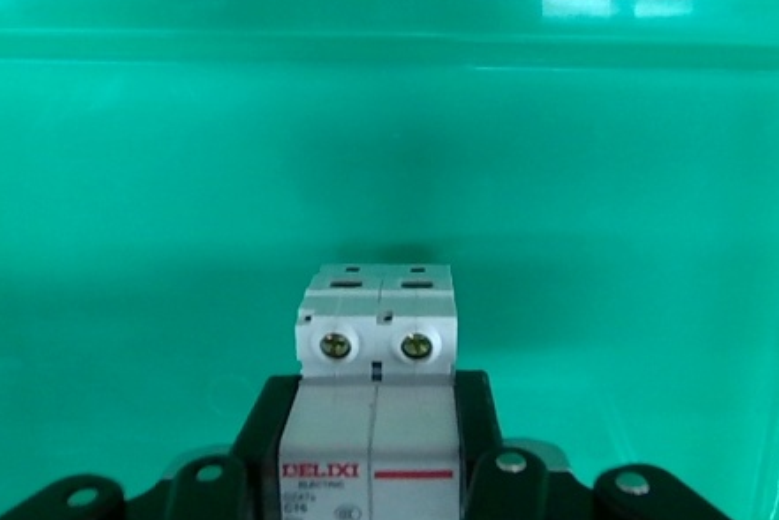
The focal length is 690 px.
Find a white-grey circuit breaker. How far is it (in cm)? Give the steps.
Position in the image: (371, 439)
Opposite edges: (287, 422), (456, 422)
Size in pixels = 456 - 287 = 169 px
Physical size ≈ 3.4 cm
Depth = focal length × physical size / size in pixels = 690 × 3.4 / 169 = 13.9 cm
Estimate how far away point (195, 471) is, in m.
0.115
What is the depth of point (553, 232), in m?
0.204
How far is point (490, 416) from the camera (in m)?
0.136
